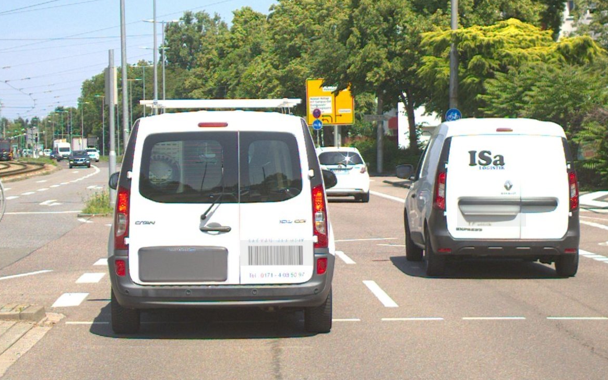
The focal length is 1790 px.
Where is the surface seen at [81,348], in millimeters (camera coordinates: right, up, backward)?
(-1623, -1152, -13071)

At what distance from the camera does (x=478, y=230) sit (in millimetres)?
19202

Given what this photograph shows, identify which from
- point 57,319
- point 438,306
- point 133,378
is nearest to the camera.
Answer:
point 133,378

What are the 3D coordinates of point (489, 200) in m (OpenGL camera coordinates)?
(1.99, -0.11, -19.23)

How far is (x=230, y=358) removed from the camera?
1256 cm

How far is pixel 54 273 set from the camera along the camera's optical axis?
20.9m

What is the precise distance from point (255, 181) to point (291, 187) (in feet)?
1.70

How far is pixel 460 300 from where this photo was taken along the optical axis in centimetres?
1697

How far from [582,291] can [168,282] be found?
6.22 meters

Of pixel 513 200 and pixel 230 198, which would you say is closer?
pixel 230 198

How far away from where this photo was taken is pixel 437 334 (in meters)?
13.9

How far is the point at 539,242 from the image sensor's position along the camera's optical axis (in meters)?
19.1

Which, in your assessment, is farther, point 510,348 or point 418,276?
point 418,276

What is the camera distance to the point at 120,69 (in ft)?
128

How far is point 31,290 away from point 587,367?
791 centimetres

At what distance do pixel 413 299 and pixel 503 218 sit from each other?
2.33 metres

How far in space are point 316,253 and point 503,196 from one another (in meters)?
6.19

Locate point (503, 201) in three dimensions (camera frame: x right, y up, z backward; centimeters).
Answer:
(214, -12, -1916)

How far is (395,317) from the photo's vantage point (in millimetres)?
15526

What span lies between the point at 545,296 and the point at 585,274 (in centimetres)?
237

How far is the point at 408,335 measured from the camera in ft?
45.9

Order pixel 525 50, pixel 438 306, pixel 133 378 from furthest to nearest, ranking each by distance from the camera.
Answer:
1. pixel 525 50
2. pixel 438 306
3. pixel 133 378
